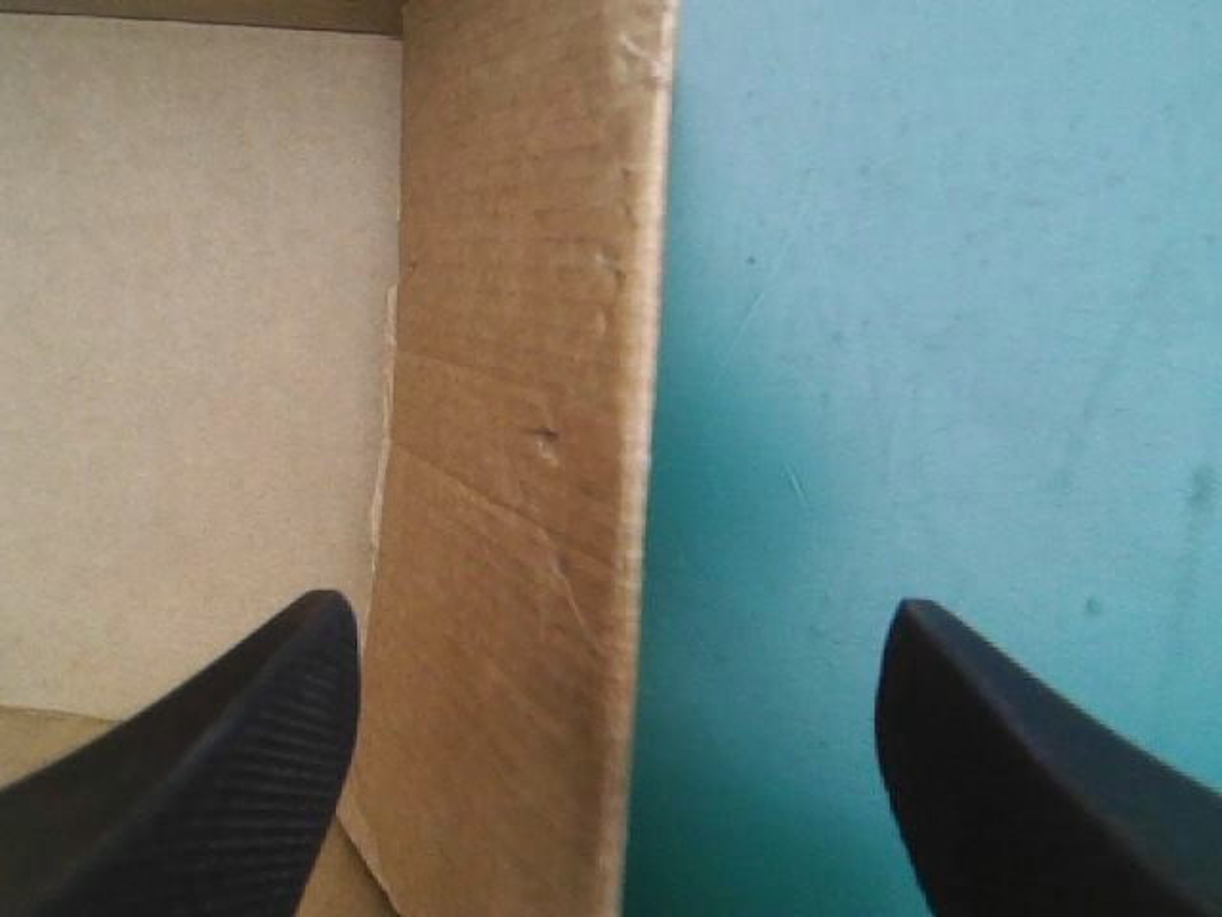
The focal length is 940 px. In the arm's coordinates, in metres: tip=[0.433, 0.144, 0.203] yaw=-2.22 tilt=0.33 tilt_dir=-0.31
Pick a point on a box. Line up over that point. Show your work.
Box: pixel (231, 438)
Going straight down, the gripper lands at: (621, 653)
Offset right in the picture ≈ -0.109 m
Offset up in the picture ≈ 0.019 m
Picture right, in the arm's axes = (cos(yaw), sin(yaw)) = (cos(-2.22), sin(-2.22)) = (-0.605, -0.797)
Picture up, in the arm's axes = (-sin(yaw), cos(yaw)) = (0.797, -0.605)
Move = offset right · picture right + offset up · picture up = -0.109 · (-0.605, -0.797) + 0.019 · (0.797, -0.605) = (0.081, 0.075) m
New position = tip + move = (0.433, 0.144) + (0.081, 0.075) = (0.514, 0.219) m
Length of the move = √(0.081² + 0.075²) = 0.110 m
Lined up before the move (within 0.02 m)? 0.110 ≥ 0.02, so no
